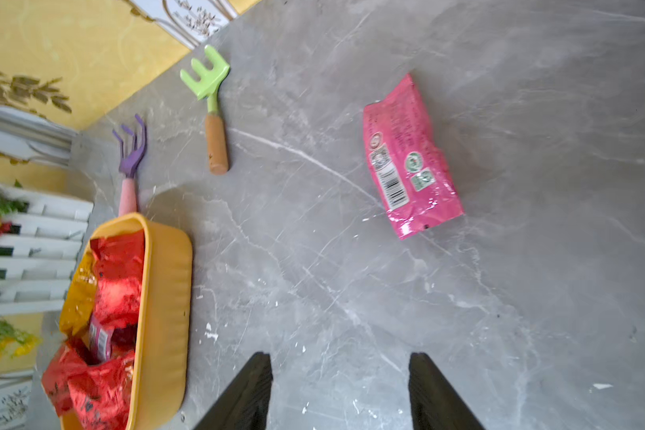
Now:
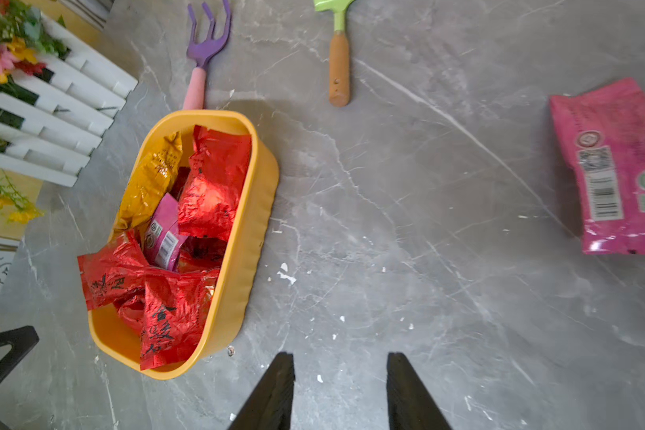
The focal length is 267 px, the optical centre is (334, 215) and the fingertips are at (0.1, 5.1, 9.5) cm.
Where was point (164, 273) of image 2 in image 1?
[86, 369]
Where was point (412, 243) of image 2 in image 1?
[292, 272]
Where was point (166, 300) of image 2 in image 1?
[91, 391]
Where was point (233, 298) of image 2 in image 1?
[162, 370]
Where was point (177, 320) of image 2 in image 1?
[105, 406]
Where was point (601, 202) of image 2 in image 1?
[392, 192]
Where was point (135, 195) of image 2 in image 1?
[70, 308]
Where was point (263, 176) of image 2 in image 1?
[169, 256]
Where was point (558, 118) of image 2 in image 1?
[364, 127]
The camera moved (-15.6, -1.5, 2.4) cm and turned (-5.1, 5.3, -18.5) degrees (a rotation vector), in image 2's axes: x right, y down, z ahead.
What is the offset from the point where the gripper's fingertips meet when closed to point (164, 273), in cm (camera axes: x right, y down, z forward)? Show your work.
Match in image 1: (86, 369)
Lens distortion: small
Corrected for the turn = (86, 369) rotated by (5.1, -5.3, 18.5) degrees = (9, 259)
Parallax in x = 9 - 164 = -155 px
Pixels from centre = 9 - 334 = -325 px
Depth = (focal length * move right - pixels from centre * move ahead) / parallax = (267 * (-15.6) - (-325) * 2.4) / (-155) = (-4165.2 - (-780)) / (-155) = -3385.2 / (-155) = 21.8 cm
Right of the camera ≈ -14.0 cm
Down from the camera ≈ 4.5 cm
Offset = (right, down, depth) - fingertips = (-14.0, 4.5, 21.8) - (0.1, 5.1, 9.5) = (-14.1, -0.6, 12.3) cm
Would closing now pinch that exact spot? no
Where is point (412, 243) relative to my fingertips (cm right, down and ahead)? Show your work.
Match in image 1: (292, 272)
Lens distortion: small
Corrected for the turn = (292, 272) rotated by (5.1, -5.3, 18.5) degrees = (255, 229)
Parallax in x = 255 - 412 = -157 px
Pixels from centre = 255 - 334 = -79 px
Depth = (focal length * move right - pixels from centre * move ahead) / parallax = (267 * (-15.6) - (-79) * 2.4) / (-157) = (-4165.2 - (-189.6)) / (-157) = -3975.6 / (-157) = 25.3 cm
Right of the camera ≈ 7.4 cm
Down from the camera ≈ 2.5 cm
Offset = (right, down, depth) - fingertips = (7.4, 2.5, 25.3) - (0.1, 5.1, 9.5) = (7.3, -2.6, 15.8) cm
Would closing now pinch that exact spot? no
